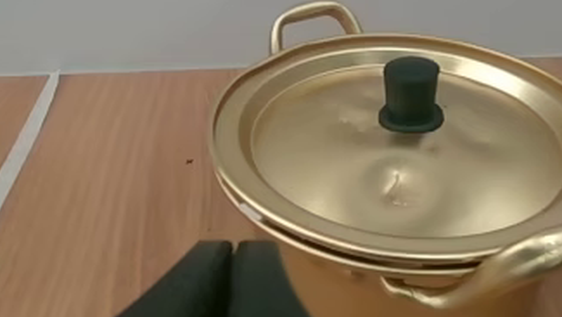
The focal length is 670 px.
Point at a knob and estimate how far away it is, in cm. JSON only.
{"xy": [408, 111], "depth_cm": 27.8}
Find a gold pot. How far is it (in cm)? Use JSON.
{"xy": [424, 174], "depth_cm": 26.0}
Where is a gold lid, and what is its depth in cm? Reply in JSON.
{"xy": [521, 160], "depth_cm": 27.2}
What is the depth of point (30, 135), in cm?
42.4
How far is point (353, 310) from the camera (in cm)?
25.7
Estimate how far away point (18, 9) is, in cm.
46.9
